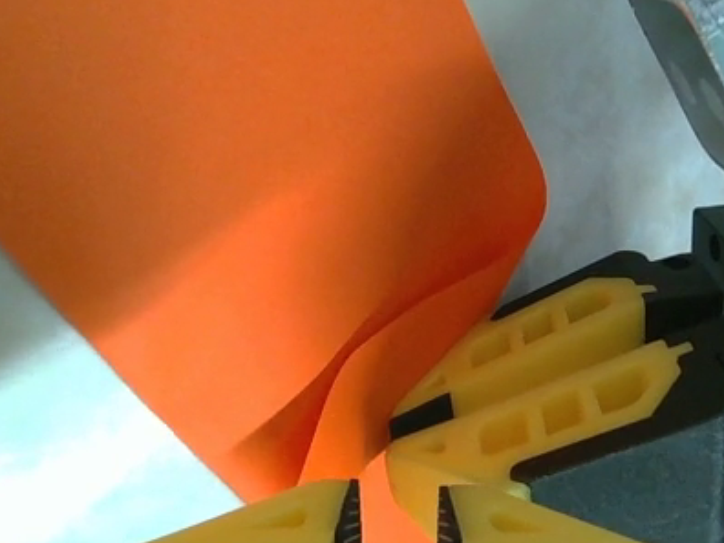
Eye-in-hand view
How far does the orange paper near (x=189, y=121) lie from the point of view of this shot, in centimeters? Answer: 11.7
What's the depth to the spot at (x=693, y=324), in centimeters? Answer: 14.7
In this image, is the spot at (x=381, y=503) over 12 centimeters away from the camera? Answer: yes
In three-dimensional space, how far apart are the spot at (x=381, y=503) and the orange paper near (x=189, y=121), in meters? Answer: 0.097
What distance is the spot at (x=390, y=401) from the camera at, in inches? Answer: 6.3
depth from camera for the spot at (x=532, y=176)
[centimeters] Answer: 17.7
